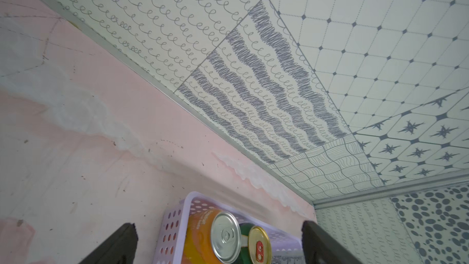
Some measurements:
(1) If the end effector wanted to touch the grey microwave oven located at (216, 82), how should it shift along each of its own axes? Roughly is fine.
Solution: I don't see a grey microwave oven.
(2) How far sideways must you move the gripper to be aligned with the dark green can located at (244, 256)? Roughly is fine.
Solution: right: 4 cm
